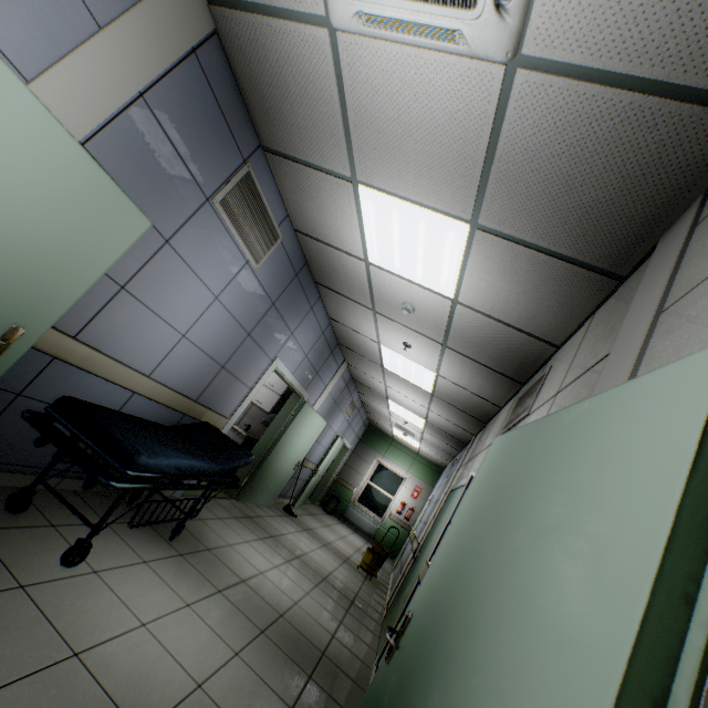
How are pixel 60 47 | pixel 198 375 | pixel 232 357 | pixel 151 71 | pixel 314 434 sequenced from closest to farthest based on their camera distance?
pixel 60 47, pixel 151 71, pixel 198 375, pixel 232 357, pixel 314 434

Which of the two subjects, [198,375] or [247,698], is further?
[198,375]

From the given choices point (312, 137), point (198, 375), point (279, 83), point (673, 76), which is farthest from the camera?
point (198, 375)

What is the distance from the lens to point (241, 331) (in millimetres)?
4117

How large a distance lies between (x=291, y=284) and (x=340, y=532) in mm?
7765

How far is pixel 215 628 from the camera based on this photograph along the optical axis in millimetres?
2590

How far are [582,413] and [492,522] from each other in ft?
1.73

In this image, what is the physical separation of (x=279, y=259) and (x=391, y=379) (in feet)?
11.6

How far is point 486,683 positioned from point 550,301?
2485mm

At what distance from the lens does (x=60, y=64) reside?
1800mm

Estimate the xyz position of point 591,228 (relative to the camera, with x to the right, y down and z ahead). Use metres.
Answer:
(1.35, -0.71, 2.01)

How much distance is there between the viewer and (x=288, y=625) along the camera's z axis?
330 centimetres

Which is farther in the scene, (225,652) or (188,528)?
(188,528)

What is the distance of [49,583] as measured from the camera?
6.66 feet

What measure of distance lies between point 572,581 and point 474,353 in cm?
346

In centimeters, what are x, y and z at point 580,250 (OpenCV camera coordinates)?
(139, -63, 217)

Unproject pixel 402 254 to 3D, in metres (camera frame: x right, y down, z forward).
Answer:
(0.44, -0.91, 3.25)

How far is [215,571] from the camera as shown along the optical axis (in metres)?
3.37

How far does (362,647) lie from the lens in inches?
152

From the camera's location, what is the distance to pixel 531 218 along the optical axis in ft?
7.14

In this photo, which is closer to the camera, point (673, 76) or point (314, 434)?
point (673, 76)

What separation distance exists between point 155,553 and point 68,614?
1.13m

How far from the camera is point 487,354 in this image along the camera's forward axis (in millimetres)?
3881
